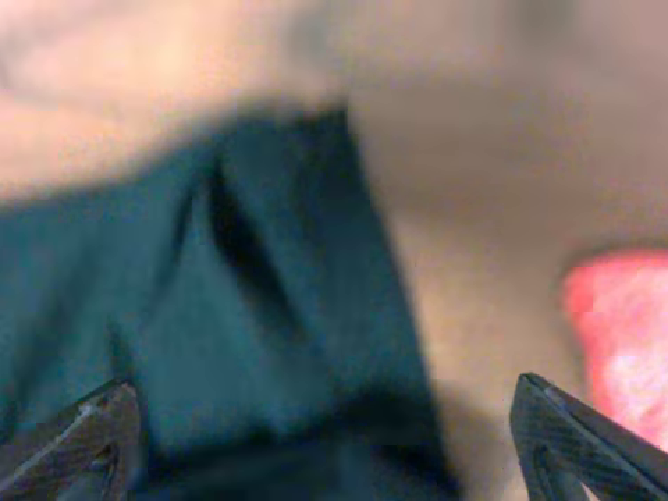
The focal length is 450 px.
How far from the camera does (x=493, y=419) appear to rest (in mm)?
176

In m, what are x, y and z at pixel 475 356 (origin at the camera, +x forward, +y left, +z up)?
(0.176, -0.055, -0.041)

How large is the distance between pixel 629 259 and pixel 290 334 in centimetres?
13.3

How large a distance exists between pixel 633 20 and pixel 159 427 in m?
0.25

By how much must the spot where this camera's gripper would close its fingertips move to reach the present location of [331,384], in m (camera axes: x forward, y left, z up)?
(0.081, -0.002, -0.018)

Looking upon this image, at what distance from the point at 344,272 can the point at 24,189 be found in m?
0.14

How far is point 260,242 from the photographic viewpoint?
0.18 m

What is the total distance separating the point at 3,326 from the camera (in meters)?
0.18

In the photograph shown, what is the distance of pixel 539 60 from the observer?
17.9 centimetres

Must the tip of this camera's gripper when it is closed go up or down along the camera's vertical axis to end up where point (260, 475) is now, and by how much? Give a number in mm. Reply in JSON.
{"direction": "down", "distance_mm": 54}

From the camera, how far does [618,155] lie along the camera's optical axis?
0.582 feet

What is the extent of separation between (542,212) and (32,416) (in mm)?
218

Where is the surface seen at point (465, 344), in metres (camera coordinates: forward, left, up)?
(0.177, -0.051, -0.036)

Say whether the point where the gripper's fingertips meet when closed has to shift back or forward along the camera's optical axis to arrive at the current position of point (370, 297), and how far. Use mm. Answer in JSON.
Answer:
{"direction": "forward", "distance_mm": 82}

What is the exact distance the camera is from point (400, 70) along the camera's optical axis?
179mm

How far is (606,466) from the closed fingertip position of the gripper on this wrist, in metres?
0.05

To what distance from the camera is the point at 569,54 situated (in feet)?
0.59

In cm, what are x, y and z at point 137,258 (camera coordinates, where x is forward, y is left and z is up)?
(17.8, 7.9, -0.3)

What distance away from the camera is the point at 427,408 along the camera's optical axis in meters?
0.18

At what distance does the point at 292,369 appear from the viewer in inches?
6.93

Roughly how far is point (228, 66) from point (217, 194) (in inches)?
2.05

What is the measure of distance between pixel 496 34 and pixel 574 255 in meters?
0.09
